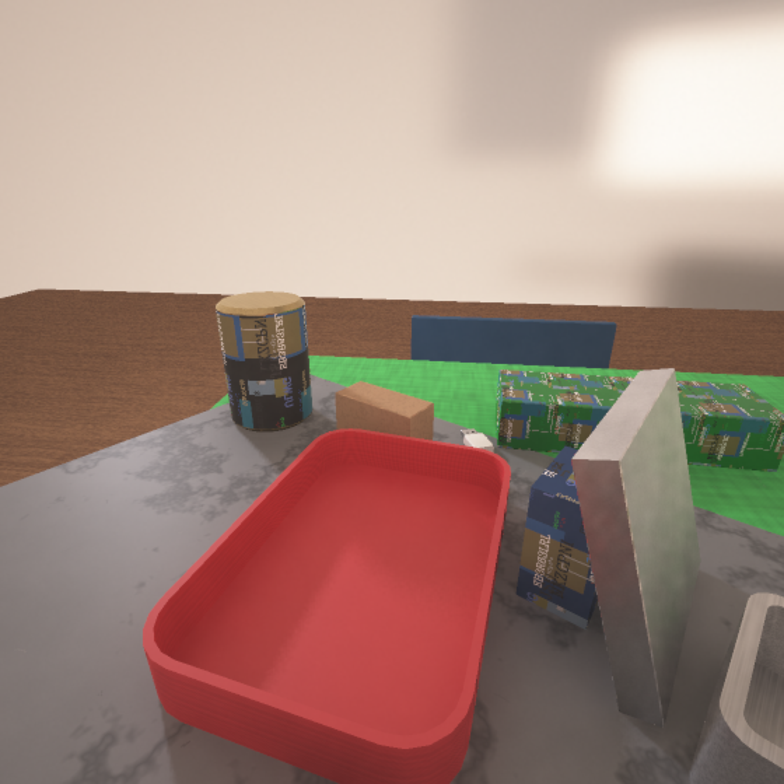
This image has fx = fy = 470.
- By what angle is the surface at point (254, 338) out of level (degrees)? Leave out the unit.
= 90
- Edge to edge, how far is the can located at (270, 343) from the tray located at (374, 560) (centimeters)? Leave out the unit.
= 7.4
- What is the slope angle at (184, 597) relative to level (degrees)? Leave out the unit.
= 89
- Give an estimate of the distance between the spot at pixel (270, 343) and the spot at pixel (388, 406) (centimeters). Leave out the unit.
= 10.8
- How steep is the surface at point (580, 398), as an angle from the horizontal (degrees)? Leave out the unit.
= 0
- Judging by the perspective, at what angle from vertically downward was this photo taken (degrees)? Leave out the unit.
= 67
